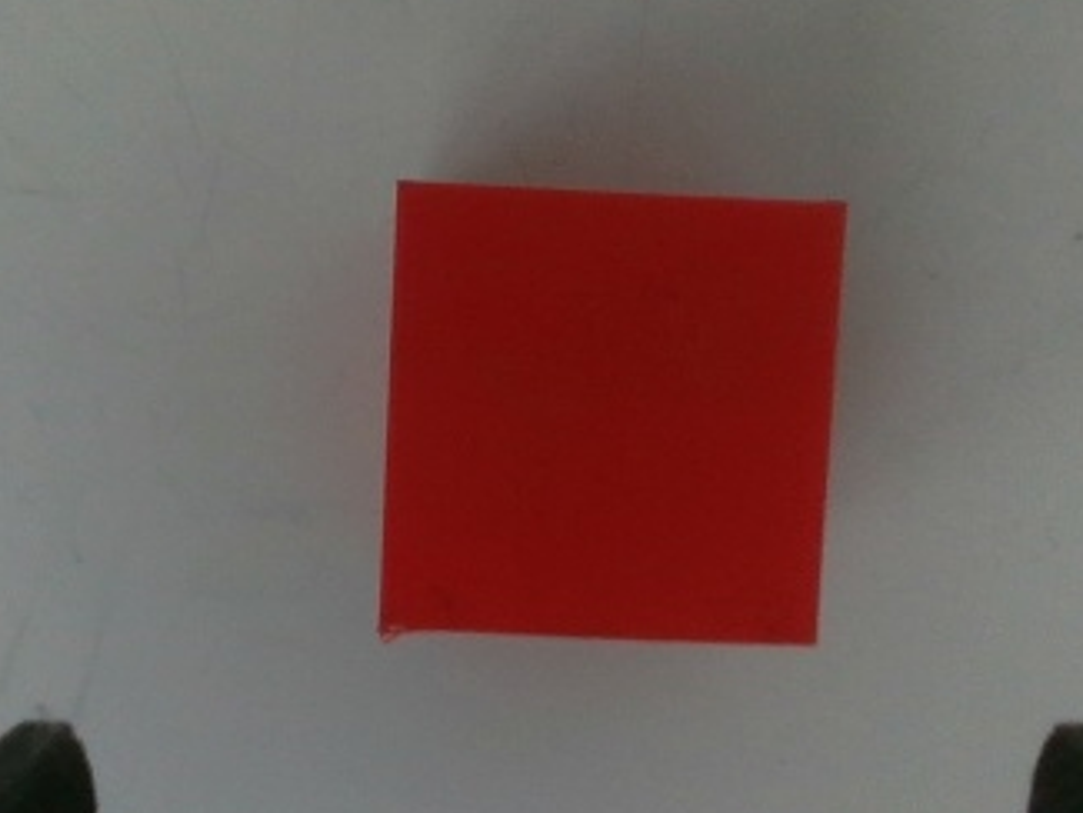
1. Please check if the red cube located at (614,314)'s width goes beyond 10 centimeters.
No.
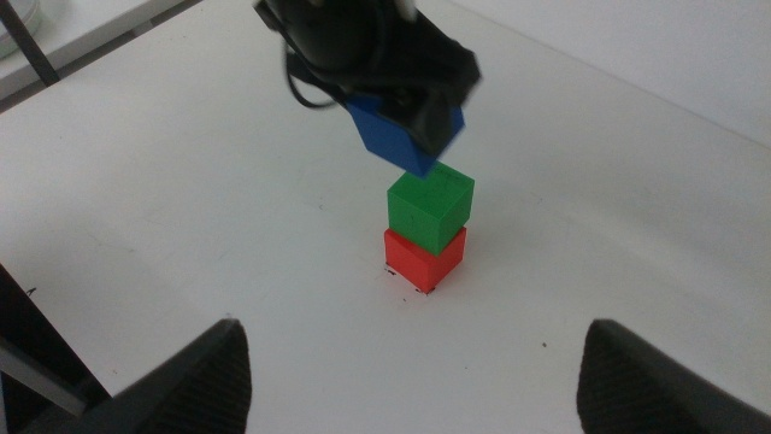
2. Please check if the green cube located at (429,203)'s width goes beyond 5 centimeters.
Yes.
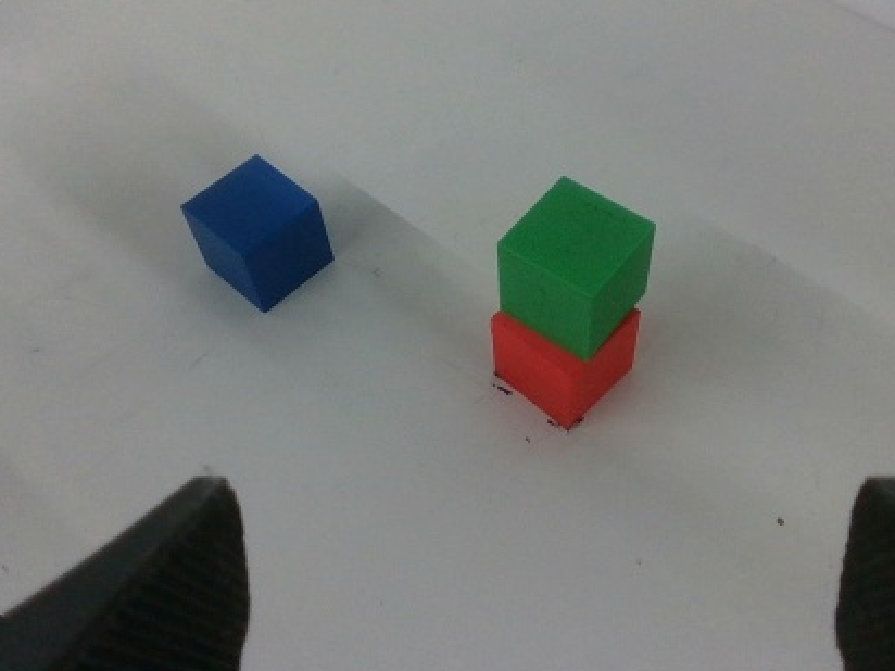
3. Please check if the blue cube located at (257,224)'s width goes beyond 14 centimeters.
No.
